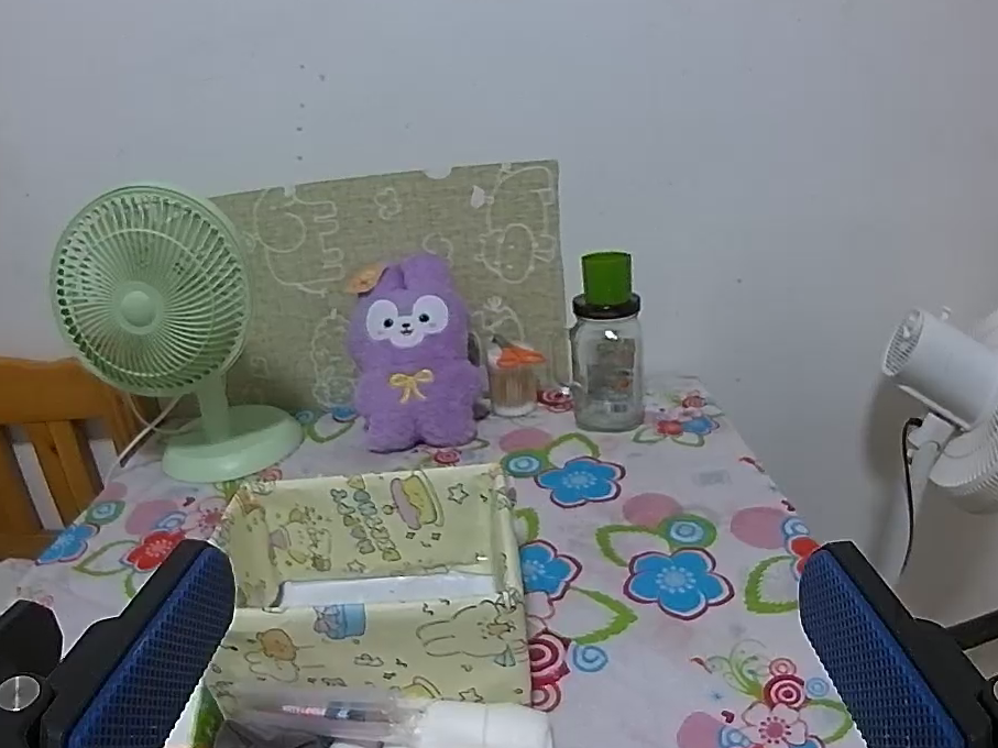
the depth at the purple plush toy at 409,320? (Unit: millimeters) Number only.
733
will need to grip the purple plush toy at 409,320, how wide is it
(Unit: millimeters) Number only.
130
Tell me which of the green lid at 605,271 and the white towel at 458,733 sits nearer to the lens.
white towel
